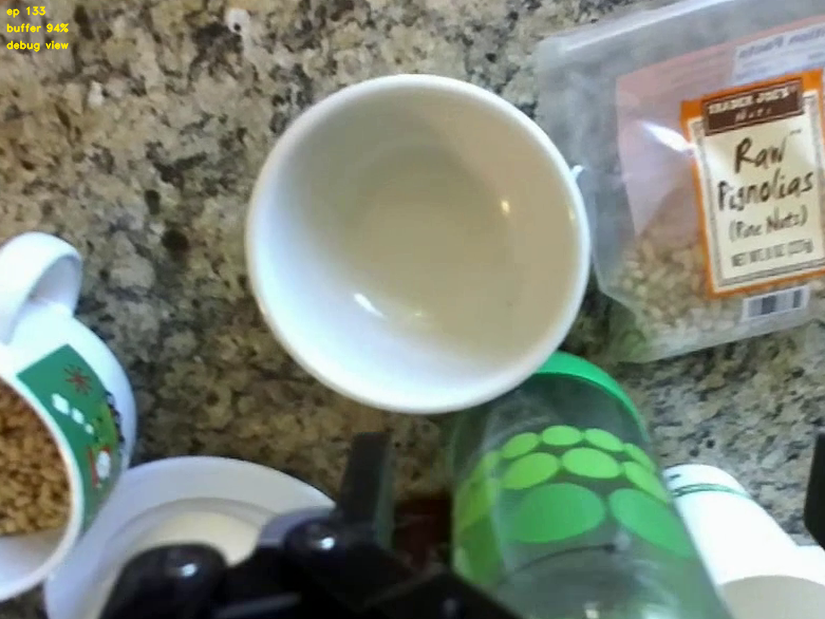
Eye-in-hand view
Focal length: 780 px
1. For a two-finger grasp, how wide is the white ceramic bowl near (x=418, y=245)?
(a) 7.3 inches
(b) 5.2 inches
b
